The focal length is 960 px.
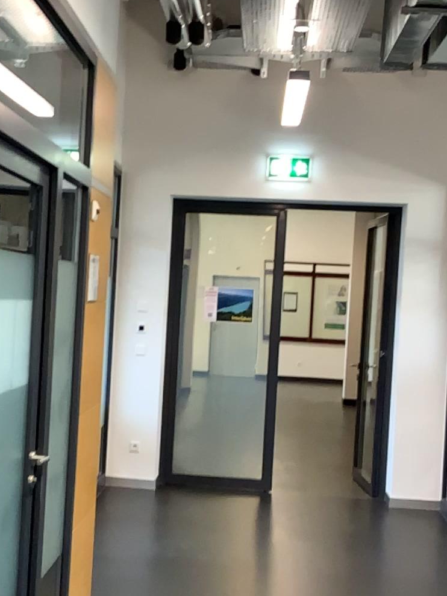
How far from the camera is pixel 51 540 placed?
3.97m

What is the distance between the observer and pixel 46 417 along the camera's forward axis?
13.0ft

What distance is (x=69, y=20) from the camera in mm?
3483

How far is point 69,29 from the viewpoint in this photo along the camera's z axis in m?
3.55

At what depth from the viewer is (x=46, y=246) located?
3.90 meters

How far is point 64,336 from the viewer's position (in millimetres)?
3957
